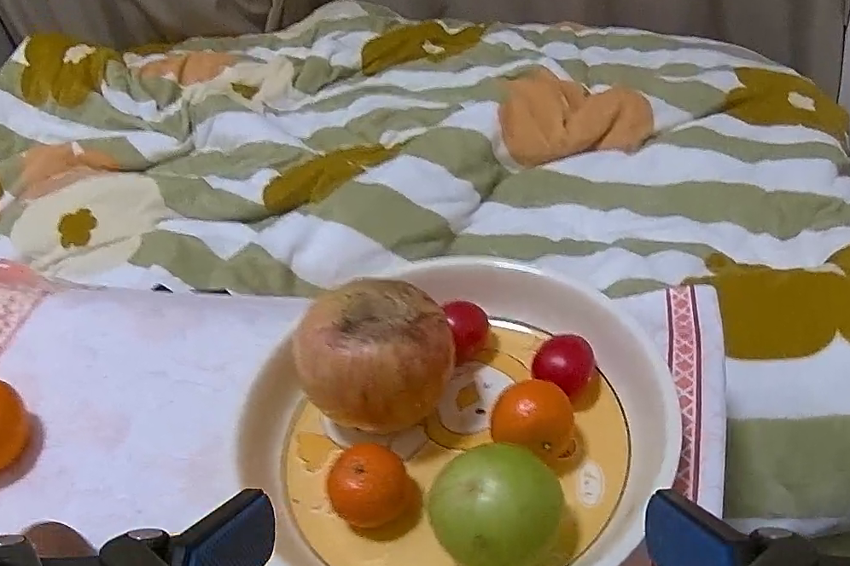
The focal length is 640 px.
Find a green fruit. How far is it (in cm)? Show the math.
Pixel: (496, 505)
Edges: (451, 555), (544, 463)
Size in the image = sqrt((544 - 451)^2 + (555 - 463)^2) = 131 px
Physical size: about 4.9 cm
Depth = focal length * physical size / size in the image = 640 * 4.9 / 131 = 23.9 cm
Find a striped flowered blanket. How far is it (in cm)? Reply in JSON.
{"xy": [358, 140], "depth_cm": 87.1}
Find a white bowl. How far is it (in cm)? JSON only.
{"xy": [510, 290], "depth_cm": 33.4}
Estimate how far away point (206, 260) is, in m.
0.727
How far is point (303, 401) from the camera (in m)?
0.317
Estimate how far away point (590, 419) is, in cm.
29.3
